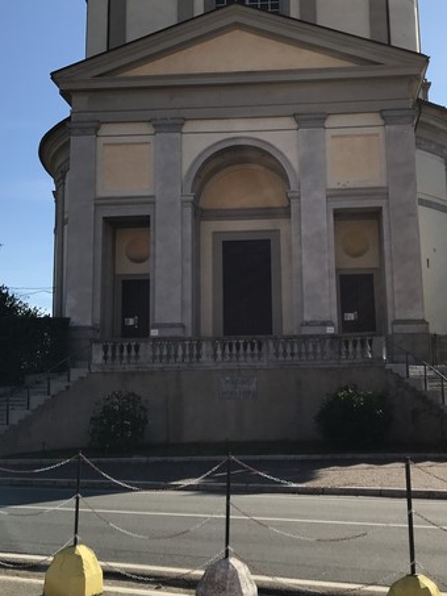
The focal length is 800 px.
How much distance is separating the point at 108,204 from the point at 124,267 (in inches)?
116

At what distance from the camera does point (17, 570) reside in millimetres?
8894

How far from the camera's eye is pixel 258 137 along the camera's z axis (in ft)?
88.0

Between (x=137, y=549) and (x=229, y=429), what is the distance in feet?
40.8

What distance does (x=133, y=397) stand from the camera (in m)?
22.1

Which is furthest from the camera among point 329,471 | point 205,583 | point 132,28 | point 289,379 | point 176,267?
point 132,28

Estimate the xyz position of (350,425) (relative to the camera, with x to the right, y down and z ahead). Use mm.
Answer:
(3208, 3217, 20146)

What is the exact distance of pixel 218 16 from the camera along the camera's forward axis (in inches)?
1064

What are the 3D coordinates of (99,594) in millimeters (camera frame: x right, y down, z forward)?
(-1135, 2709, 7494)

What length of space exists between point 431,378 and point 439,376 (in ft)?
1.39

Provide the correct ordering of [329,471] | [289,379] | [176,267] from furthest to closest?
1. [176,267]
2. [289,379]
3. [329,471]

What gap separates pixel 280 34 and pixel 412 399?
13.3m

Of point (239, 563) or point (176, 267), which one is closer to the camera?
point (239, 563)

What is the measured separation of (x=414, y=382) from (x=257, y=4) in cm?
1797

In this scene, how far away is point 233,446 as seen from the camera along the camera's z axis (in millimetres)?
21080

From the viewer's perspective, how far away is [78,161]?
27.2 meters

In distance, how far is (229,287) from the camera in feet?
93.5

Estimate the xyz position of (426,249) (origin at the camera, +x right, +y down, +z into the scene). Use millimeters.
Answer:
(7717, -1846, 29888)

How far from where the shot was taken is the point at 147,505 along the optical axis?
13745 millimetres

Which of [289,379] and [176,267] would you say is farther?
[176,267]

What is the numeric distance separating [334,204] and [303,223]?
1.24 metres

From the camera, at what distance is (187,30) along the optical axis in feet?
89.0
